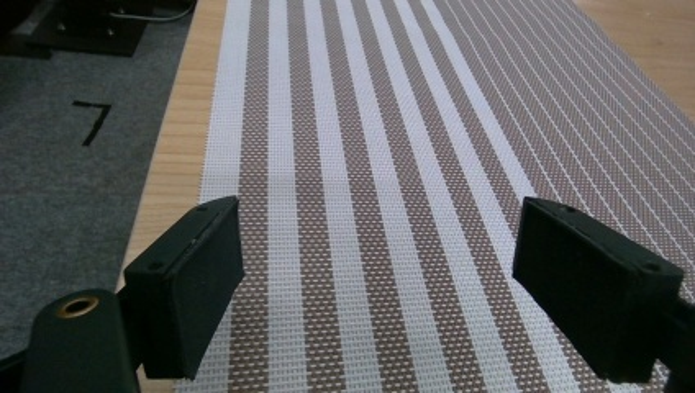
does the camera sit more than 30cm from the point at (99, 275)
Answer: Yes
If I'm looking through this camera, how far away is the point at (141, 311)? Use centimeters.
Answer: Approximately 6.3cm
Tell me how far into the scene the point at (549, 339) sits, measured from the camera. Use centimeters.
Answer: Approximately 12.5cm
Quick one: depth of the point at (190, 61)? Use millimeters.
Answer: Approximately 178mm
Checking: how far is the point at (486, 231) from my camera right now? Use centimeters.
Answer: Approximately 14.8cm
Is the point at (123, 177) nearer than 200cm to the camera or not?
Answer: Yes
